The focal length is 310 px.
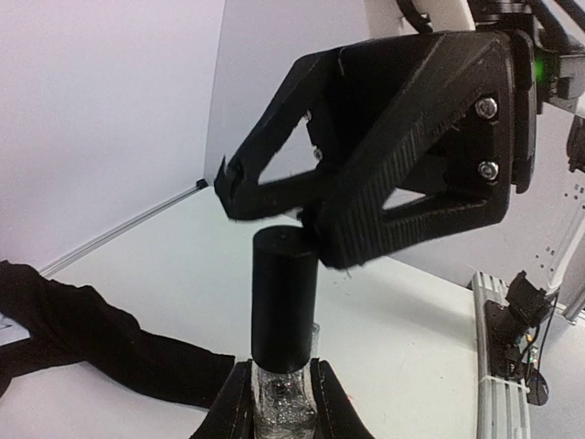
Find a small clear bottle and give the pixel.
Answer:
[285,396]

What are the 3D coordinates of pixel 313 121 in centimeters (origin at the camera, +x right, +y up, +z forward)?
(1.3, 4.2, 13.6)

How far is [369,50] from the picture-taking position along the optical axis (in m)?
0.11

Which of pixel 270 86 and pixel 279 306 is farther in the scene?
pixel 270 86

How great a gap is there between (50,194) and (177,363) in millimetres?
369

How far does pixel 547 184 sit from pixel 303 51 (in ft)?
1.97

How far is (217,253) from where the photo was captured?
575mm

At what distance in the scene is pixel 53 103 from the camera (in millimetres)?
381

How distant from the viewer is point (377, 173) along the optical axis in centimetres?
7.0

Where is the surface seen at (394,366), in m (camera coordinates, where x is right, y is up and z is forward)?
(0.165, -0.229, 0.410)

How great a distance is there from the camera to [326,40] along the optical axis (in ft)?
1.93

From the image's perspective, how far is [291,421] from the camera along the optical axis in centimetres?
6.7

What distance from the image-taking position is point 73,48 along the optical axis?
370mm

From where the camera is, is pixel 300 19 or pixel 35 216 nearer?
pixel 35 216

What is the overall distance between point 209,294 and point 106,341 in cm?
19.9

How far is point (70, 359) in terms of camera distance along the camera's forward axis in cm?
30.6

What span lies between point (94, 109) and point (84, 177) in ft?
0.42

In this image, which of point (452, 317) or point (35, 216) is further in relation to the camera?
point (452, 317)
